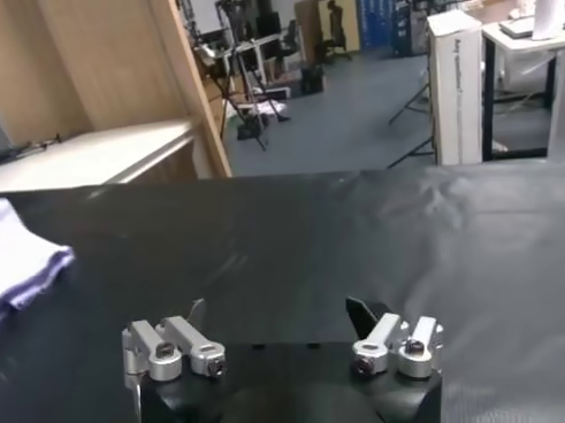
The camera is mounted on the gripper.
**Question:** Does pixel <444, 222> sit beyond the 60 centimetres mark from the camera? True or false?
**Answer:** false

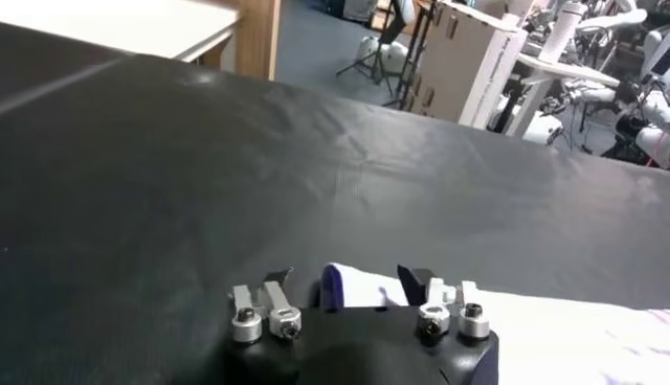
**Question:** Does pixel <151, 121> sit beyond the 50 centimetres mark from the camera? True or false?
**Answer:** false

